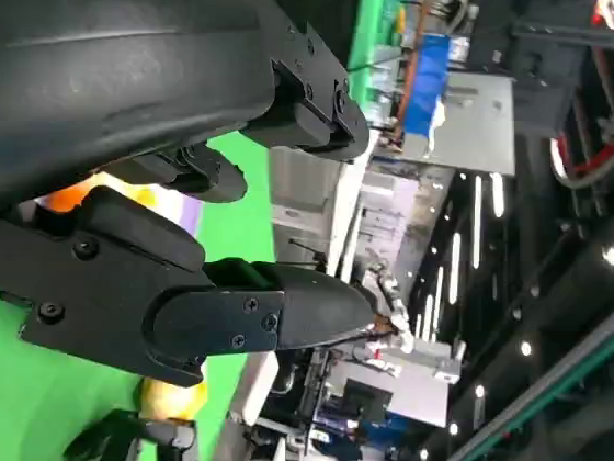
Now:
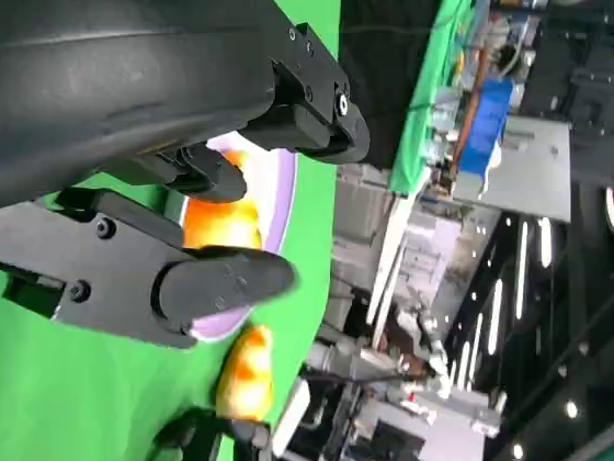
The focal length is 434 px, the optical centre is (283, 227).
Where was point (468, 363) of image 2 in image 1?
[432, 315]
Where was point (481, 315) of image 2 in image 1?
[442, 268]
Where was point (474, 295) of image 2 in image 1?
[434, 249]
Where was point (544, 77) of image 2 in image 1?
[486, 30]
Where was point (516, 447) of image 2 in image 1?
[479, 388]
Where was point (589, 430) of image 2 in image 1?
[542, 366]
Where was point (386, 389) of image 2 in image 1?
[352, 349]
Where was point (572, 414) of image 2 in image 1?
[527, 352]
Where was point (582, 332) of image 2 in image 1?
[533, 276]
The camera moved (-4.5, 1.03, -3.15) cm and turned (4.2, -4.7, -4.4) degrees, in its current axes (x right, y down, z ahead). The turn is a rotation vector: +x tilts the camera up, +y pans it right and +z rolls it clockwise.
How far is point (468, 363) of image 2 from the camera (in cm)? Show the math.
Match in image 1: (432, 315)
Lens distortion: small
Without the rotation = (432, 315) rotated by (-4.2, 4.7, 4.4) degrees = (467, 365)
Shift in y = 365 − 363 = 2 px, too small to triangulate
Depth ≈ 622.4 cm
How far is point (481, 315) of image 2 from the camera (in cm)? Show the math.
Match in image 1: (442, 268)
Lens distortion: small
Without the rotation = (442, 268) rotated by (-4.2, 4.7, 4.4) degrees = (481, 316)
Shift in y = 316 − 315 = 1 px, too small to triangulate
Depth ≈ 618.0 cm
